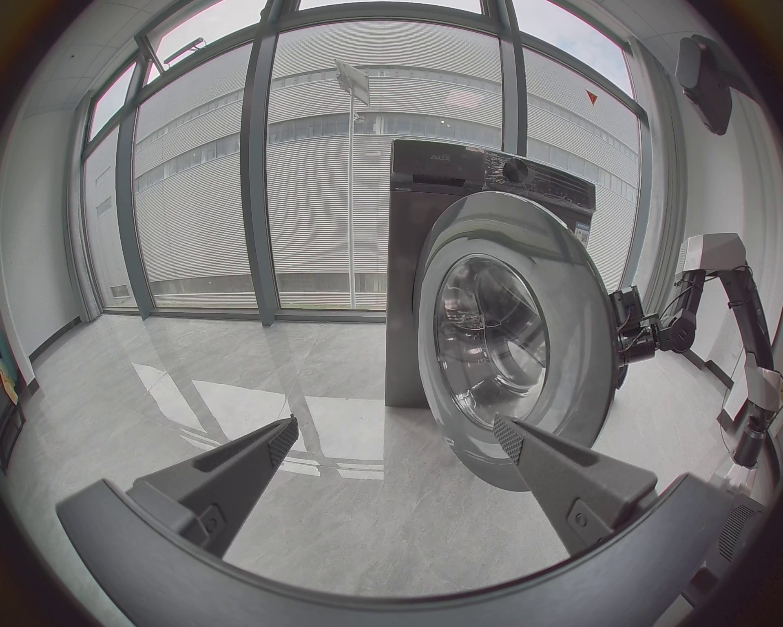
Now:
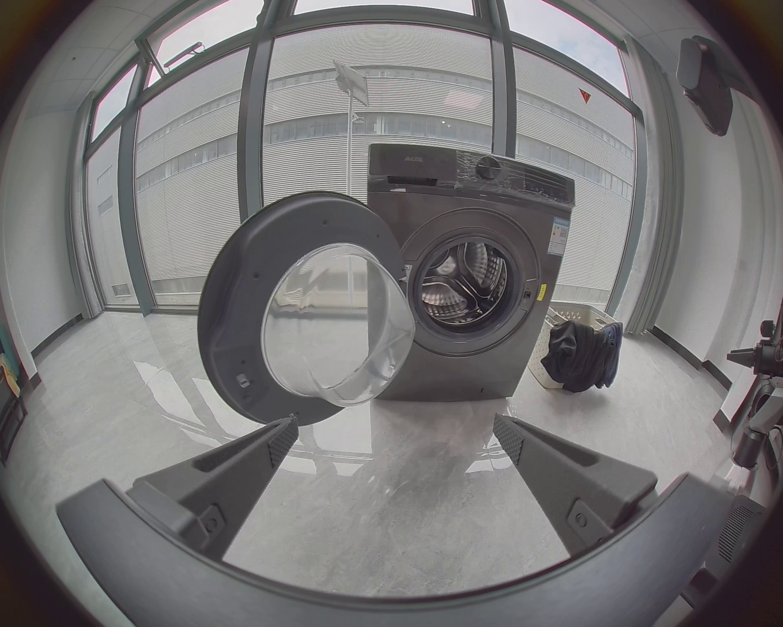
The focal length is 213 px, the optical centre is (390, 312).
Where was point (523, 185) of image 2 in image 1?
[549, 189]
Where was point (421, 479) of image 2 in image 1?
[444, 488]
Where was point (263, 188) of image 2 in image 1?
[267, 189]
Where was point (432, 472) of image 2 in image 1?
[454, 481]
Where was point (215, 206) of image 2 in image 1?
[216, 206]
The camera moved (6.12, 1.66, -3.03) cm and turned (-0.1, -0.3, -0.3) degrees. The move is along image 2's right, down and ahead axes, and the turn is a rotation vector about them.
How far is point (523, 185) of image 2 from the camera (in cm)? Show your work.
Same point in image 1: (549, 189)
Lens distortion: too large to triangulate
Depth ≈ 43.7 cm
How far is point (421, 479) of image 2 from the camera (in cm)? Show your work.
Same point in image 1: (444, 488)
Lens distortion: too large to triangulate
Depth ≈ 51.6 cm
